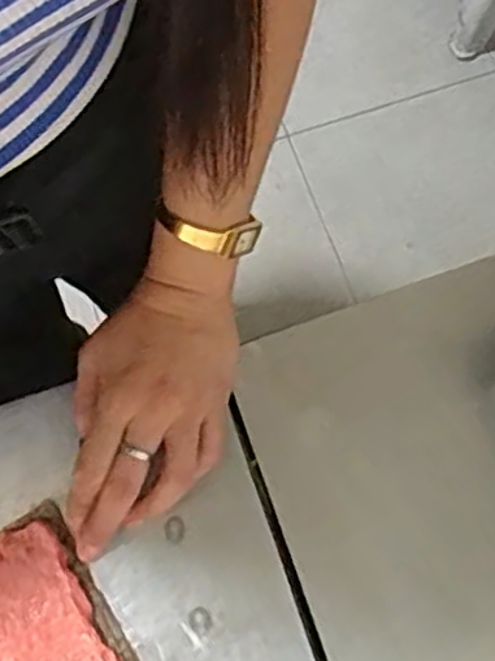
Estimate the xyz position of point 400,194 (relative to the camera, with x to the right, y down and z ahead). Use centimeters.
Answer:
(25.0, -22.5, 132.3)

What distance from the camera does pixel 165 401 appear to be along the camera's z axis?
422mm

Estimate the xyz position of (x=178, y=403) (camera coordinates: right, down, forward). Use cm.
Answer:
(-3.5, 3.6, 42.4)

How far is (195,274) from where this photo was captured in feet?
1.42

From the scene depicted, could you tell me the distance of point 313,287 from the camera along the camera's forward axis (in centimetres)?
131.8

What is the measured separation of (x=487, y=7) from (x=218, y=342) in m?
1.01

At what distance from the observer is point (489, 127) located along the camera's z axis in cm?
132.8

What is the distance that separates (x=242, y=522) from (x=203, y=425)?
0.06m

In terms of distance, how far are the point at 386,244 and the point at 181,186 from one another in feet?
3.11

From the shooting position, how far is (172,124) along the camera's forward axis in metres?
0.38

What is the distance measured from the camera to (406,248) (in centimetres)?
130.2

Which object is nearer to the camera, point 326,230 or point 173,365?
point 173,365

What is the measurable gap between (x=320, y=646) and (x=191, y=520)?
0.293 ft

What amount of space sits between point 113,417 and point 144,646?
115mm

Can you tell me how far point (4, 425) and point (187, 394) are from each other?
10.8cm

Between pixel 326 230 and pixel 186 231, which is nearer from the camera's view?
pixel 186 231

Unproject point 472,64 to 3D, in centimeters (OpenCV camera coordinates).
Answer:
(39.7, -47.1, 140.1)

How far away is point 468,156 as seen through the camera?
1325mm

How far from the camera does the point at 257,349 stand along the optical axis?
47.6cm

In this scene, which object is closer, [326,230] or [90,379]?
[90,379]

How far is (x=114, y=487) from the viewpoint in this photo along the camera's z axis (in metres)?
0.42
